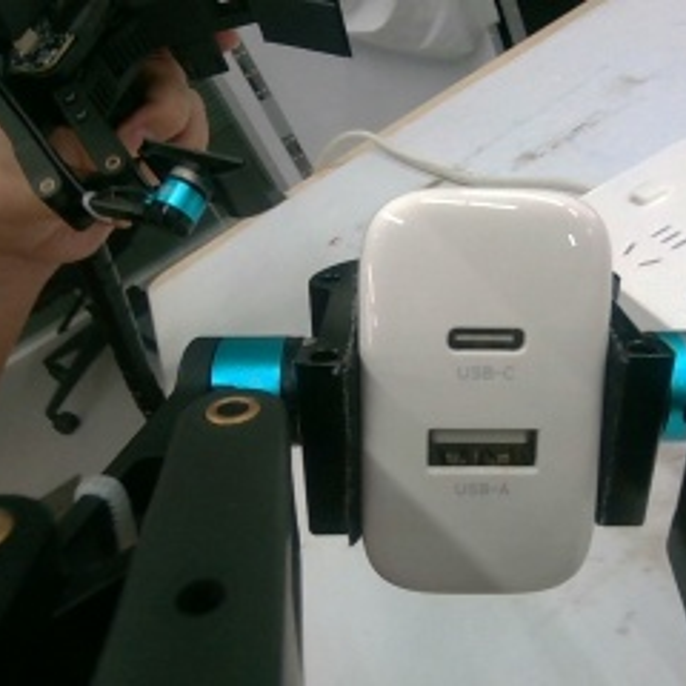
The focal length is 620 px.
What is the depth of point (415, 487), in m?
0.091
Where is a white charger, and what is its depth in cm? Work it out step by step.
Pixel: (487, 261)
Endpoints: (484, 190), (484, 590)
Apparent size = 590 − 190 = 400 px
Actual size ≈ 5.9 cm
Distance = focal length × actual size / apparent size = 620 × 5.9 / 400 = 9.1 cm
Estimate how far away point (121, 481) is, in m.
0.074
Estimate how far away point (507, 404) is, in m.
0.088
